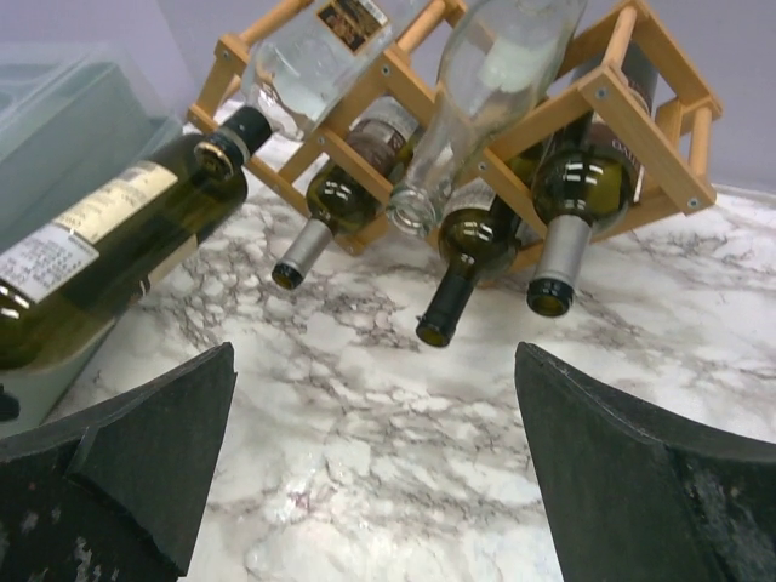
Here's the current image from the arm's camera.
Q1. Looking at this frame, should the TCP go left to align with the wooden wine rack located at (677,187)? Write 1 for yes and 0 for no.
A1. 0

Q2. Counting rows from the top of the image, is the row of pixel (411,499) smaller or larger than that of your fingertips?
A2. larger

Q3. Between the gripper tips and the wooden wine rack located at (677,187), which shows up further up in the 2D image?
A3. the wooden wine rack located at (677,187)

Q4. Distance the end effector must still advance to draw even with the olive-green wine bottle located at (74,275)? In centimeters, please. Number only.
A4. 11.5

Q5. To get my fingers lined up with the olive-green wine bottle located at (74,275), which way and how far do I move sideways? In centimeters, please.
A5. left 18.9

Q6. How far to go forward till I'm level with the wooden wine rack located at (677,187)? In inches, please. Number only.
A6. 7.2

